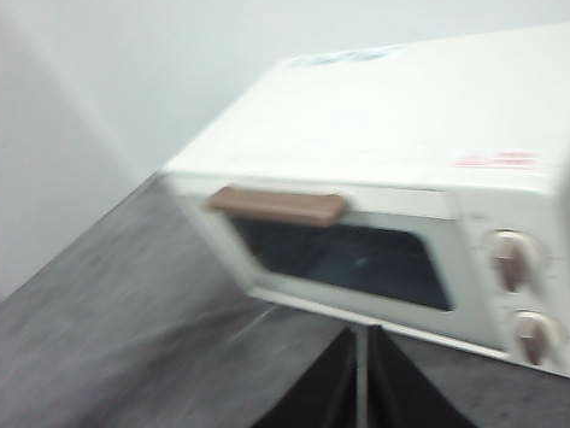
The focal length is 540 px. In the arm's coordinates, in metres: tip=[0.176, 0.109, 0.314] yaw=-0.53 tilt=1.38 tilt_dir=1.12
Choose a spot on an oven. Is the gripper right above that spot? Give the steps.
Oven: pixel (446, 166)
Going straight down, the gripper lands: below the image
Offset right in the image ~ 0.025 m
Offset up in the image ~ 0.211 m
Image right, in the arm's axes = (cos(yaw), sin(yaw)) = (cos(-0.53), sin(-0.53)) = (0.863, -0.506)
Image up, in the arm's axes = (-sin(yaw), cos(yaw)) = (0.506, 0.863)
Move = offset right * image right + offset up * image up = 0.025 * (0.863, -0.506) + 0.211 * (0.506, 0.863) = (0.128, 0.169) m
Goal = tip + move = (0.176, 0.109) + (0.128, 0.169) = (0.304, 0.278) m
Length of the move = sqrt(0.128**2 + 0.169**2) = 0.212 m
Lined up (within 0.02 m)? 0.212 >= 0.02, so no
